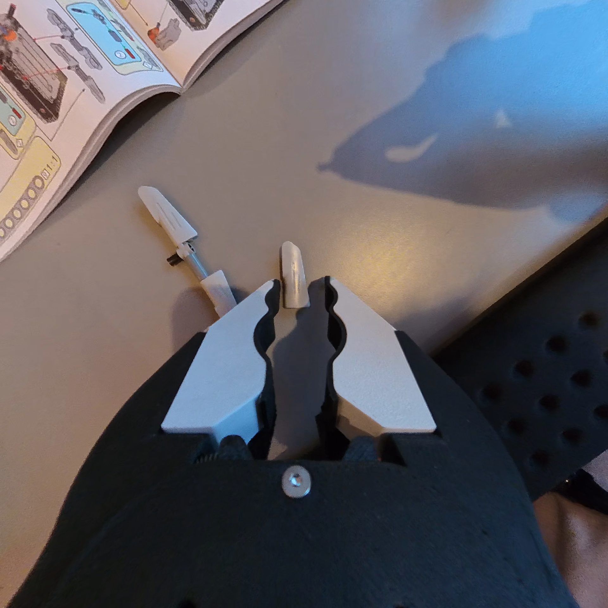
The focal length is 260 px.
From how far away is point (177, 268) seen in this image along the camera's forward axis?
6.13 inches

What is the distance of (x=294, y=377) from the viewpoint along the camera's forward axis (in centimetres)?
16.0

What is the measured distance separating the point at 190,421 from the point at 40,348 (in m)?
0.163

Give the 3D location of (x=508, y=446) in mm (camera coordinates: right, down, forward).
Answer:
(113, 79, 141)

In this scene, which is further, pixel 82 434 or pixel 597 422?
pixel 82 434

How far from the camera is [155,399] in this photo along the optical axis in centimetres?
7.1

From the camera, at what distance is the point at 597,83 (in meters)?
0.150

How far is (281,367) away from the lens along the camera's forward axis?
0.160m

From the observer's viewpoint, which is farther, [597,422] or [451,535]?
[597,422]

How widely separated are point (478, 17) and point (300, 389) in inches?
9.55

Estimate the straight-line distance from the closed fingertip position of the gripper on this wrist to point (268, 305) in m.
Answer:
0.043

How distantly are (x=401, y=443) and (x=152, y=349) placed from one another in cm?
15.3

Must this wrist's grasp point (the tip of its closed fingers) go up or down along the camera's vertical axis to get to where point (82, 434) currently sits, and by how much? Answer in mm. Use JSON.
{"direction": "down", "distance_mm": 97}

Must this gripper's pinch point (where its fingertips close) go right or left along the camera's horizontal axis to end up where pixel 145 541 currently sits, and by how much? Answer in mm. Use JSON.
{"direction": "left", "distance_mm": 26}

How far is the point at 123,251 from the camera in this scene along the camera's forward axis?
155mm

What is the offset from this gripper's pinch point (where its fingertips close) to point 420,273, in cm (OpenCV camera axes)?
(7.2, -0.4, 0.4)

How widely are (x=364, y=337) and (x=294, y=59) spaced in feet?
0.546

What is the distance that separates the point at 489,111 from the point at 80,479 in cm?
23.8

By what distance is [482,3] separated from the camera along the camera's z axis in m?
0.147

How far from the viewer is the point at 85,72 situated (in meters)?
0.128

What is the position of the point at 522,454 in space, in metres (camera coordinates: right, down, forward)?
(0.121, 0.083, 0.141)

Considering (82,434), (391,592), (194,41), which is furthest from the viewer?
(82,434)

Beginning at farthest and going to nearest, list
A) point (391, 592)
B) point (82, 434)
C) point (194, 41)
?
point (82, 434) > point (194, 41) > point (391, 592)

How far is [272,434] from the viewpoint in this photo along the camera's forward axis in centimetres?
16.2

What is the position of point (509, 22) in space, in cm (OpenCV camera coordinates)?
(11.8, -16.2, 14.7)

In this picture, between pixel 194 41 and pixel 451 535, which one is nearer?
pixel 451 535

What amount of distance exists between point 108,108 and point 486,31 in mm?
214
